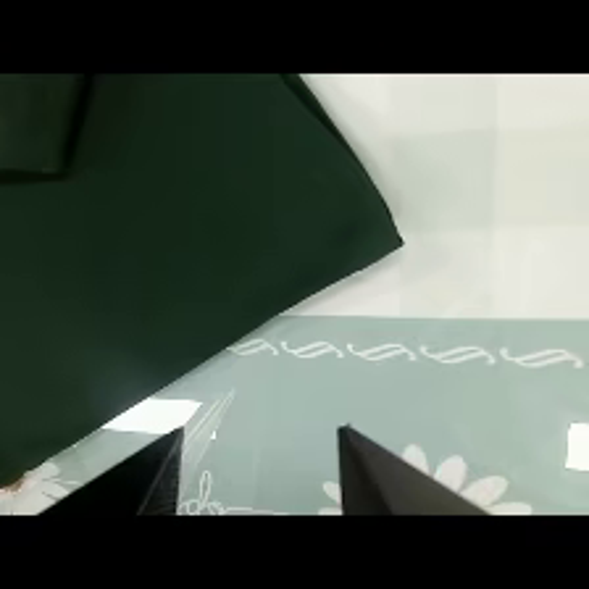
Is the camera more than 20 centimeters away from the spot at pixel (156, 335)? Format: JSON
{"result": true}
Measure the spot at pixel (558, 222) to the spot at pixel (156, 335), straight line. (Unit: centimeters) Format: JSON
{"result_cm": 20.7}
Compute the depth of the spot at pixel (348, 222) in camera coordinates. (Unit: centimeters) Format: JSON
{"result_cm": 26.8}
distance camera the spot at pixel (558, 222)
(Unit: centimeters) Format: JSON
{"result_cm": 24.5}
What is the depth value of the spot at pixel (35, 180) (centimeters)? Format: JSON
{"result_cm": 30.1}
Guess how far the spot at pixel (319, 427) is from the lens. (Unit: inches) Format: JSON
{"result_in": 13.4}
